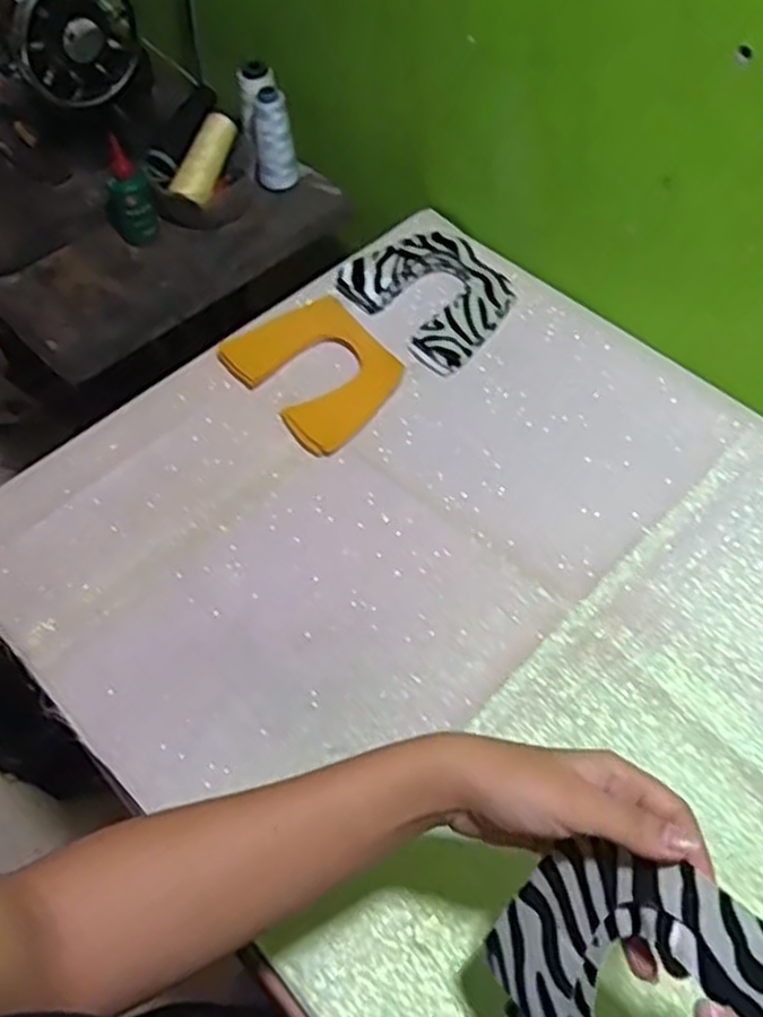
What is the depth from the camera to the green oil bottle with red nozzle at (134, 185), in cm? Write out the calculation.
Edges: (109, 134), (142, 246)
Real size across the line of sight ≈ 12.4 cm
Apparent size = √((142 - 109)² + (246 - 134)²) = 117 px
Focal length ≈ 860 px
Depth = focal length · real size / apparent size = 860 · 12.4 / 117 = 91.1 cm
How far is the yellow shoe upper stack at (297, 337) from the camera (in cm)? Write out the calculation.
Edges: (259, 323), (363, 429)
Real size across the line of sight ≈ 14.0 cm
Apparent size = √((363 - 259)² + (429 - 323)²) = 148 px
Depth = focal length · real size / apparent size = 860 · 14.0 / 148 = 81.4 cm
